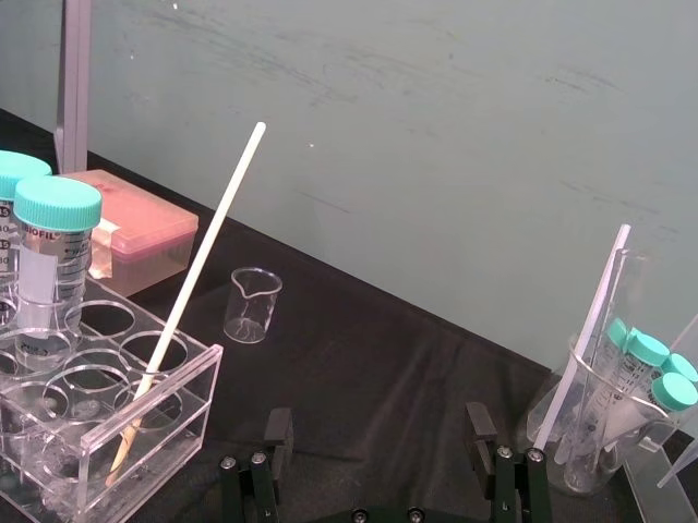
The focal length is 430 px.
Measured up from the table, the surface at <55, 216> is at 12 cm.
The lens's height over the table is 23 cm.
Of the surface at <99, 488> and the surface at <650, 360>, the surface at <650, 360> is higher.
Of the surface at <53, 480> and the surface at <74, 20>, the surface at <53, 480> is lower.
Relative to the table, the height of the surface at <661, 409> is 10 cm.
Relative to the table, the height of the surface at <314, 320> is 0 cm.
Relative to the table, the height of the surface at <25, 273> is 9 cm.
